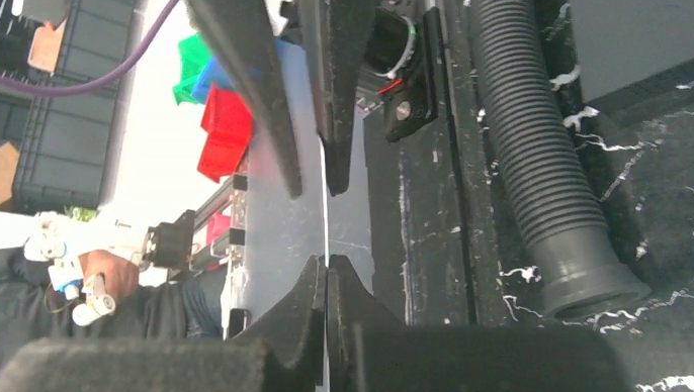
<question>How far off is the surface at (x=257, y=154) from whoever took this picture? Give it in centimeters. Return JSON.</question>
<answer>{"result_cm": 82.9}</answer>
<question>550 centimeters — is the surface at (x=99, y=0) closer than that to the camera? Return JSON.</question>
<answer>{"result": true}</answer>
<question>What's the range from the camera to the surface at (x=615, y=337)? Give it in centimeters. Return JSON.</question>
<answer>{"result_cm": 25.5}</answer>
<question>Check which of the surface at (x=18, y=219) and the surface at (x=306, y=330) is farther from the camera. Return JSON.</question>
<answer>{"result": "surface at (x=18, y=219)"}</answer>
